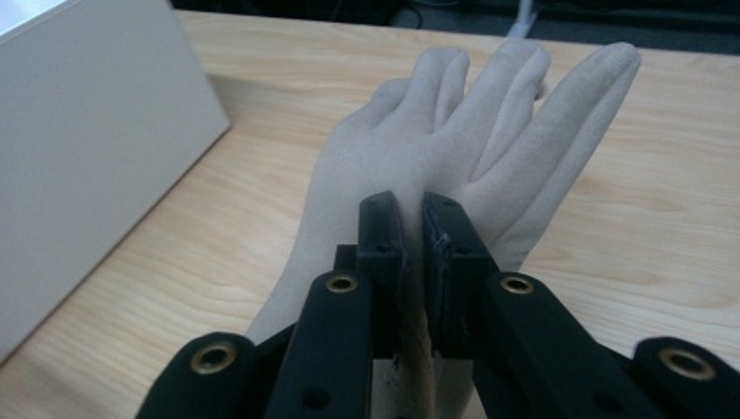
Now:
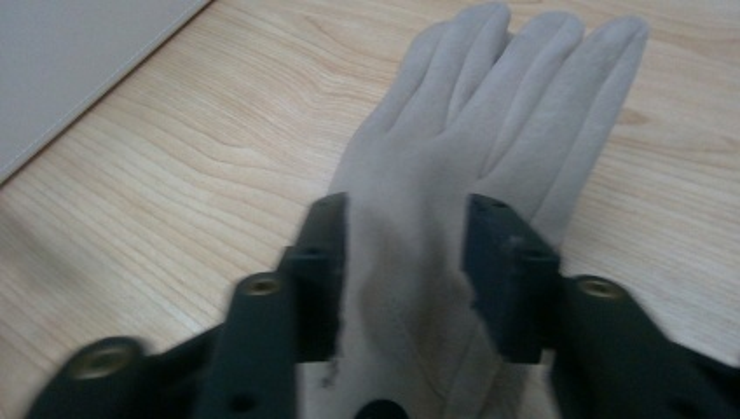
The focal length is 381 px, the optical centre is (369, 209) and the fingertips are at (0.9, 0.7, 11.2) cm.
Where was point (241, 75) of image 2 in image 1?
[223, 225]
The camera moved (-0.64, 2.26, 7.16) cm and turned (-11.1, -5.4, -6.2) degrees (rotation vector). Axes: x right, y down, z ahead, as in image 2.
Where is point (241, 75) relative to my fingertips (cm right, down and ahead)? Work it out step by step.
Match in image 1: (223, 225)
Lens distortion: small
With the camera's turn undone = (223, 225) rotated by (11.1, 5.4, 6.2) degrees = (264, 138)
Shift in y = 138 − 75 = 63 px
Pixels from centre = 138 − 209 = -71 px
Depth = (focal length × move down − pixels from centre × move ahead) / shift = (381 × 2.26 − (-71) × 7.16) / 63 = (861.06 − (-508.36)) / 63 = 1369.42 / 63 = 21.7 cm
Right of the camera = (x − centre x) × depth / focal length = (241 − 369) × 21.7 / 381 = -7.3 cm
Down from the camera = (y − centre y) × depth / focal length = (75 − 209) × 21.7 / 381 = -7.6 cm
Offset = (right, down, depth) − fingertips = (-7.3, -7.6, 21.7) − (0.9, 0.7, 11.2) = (-8.2, -8.3, 10.5) cm
Is that point where the fingertips would close? no
